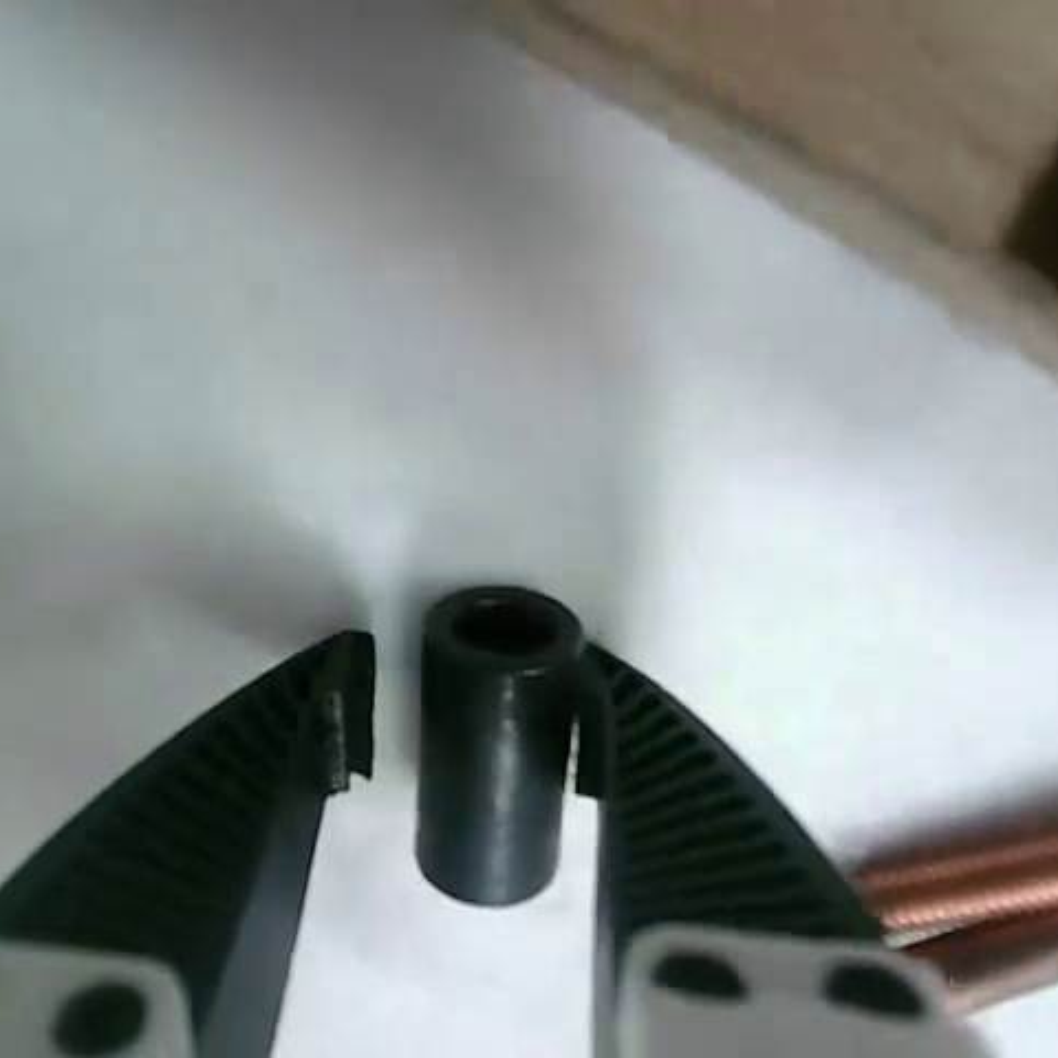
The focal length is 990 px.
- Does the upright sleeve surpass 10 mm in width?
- yes
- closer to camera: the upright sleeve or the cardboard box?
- the cardboard box
